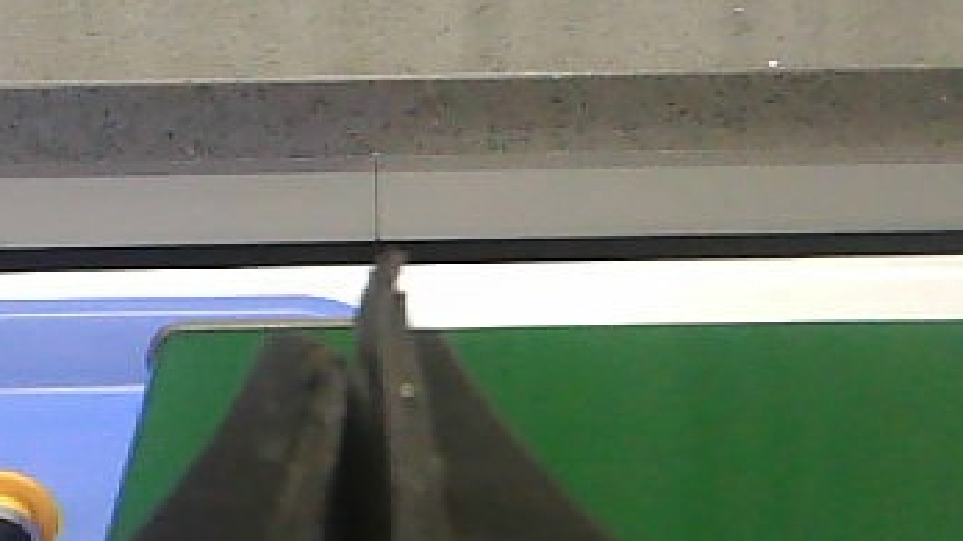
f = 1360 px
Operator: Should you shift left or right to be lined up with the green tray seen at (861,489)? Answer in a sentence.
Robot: The side of the gripper that the green tray is on is the right.
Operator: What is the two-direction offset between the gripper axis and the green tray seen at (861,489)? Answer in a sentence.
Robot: The sideways and vertical offset from the gripper's axis to the green tray seen at (861,489) is 5.5 inches right and 6.0 inches down.
